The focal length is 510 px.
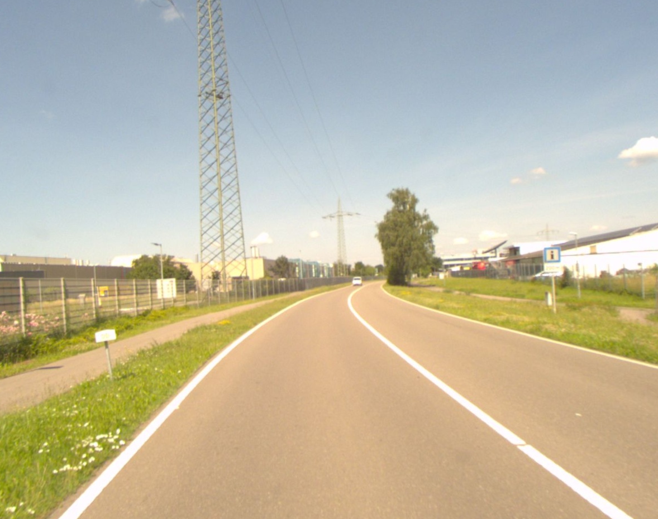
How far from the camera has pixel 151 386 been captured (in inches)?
305

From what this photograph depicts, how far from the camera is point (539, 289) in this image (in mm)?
48898

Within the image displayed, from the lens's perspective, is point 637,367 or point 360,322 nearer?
point 637,367

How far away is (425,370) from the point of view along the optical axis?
8.94 metres

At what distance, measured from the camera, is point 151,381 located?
804cm

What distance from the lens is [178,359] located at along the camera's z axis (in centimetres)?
1039

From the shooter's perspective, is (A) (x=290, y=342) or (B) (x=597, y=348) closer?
(B) (x=597, y=348)

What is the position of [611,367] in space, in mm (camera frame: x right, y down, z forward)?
(4805, 1871, 9045)

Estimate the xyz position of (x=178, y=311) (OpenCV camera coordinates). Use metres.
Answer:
(-8.35, 2.87, 27.20)

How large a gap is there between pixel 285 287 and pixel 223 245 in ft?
33.8

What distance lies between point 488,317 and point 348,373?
10.5 meters

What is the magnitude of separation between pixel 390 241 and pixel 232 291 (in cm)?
3956

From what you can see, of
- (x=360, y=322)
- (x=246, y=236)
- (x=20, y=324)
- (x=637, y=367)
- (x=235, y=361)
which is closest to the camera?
(x=637, y=367)

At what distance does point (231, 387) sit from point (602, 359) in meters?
6.94

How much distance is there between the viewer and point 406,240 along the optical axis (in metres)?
77.0

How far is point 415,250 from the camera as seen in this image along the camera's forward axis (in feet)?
251

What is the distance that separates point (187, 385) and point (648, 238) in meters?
76.4

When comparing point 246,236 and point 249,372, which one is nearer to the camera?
point 249,372

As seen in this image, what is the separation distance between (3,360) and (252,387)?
7.61 metres

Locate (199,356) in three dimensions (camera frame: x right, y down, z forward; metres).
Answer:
(-2.86, 2.09, 10.73)

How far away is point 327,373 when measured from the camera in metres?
8.79

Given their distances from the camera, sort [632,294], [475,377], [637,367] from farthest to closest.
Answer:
[632,294] → [637,367] → [475,377]

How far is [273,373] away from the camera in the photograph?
29.3 ft
